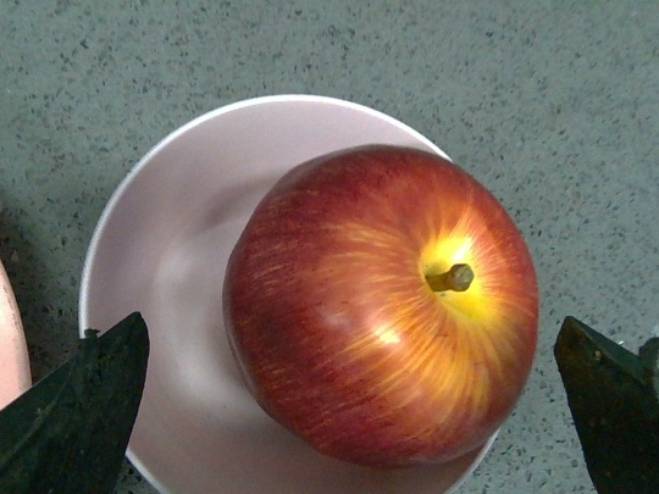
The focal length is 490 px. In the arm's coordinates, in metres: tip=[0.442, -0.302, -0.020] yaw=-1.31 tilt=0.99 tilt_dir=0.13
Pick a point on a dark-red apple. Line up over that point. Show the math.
Dark-red apple: pixel (382, 304)
Spot straight below the gripper: (351, 333)
Gap right in the image ~ 0.004 m
Gap up in the image ~ 0.003 m
Image right, in the arm's axes = (cos(yaw), sin(yaw)) = (cos(-1.31), sin(-1.31)) = (0.258, -0.966)
Image up, in the arm's axes = (-sin(yaw), cos(yaw)) = (0.966, 0.258)
Move = gap right * image right + gap up * image up = 0.004 * (0.258, -0.966) + 0.003 * (0.966, 0.258) = (0.004, -0.003) m
New position = tip + move = (0.442, -0.302) + (0.004, -0.003) = (0.446, -0.305) m
Length of the move = sqrt(0.004**2 + (-0.003)**2) = 0.005 m
Lined up already (within 0.02 m)? 0.005 < 0.02, so yes
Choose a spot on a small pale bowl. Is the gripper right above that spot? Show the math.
Small pale bowl: pixel (162, 251)
Spot straight below the gripper: (351, 333)
Gap right in the image ~ -0.045 m
Gap up in the image ~ 0.035 m
Image right, in the arm's axes = (cos(yaw), sin(yaw)) = (cos(-1.31), sin(-1.31)) = (0.258, -0.966)
Image up, in the arm's axes = (-sin(yaw), cos(yaw)) = (0.966, 0.258)
Move = gap right * image right + gap up * image up = -0.045 * (0.258, -0.966) + 0.035 * (0.966, 0.258) = (0.022, 0.052) m
New position = tip + move = (0.442, -0.302) + (0.022, 0.052) = (0.464, -0.250) m
Length of the move = sqrt(0.022**2 + 0.052**2) = 0.056 m
Lined up (within 0.02 m)? 0.056 >= 0.02, so no
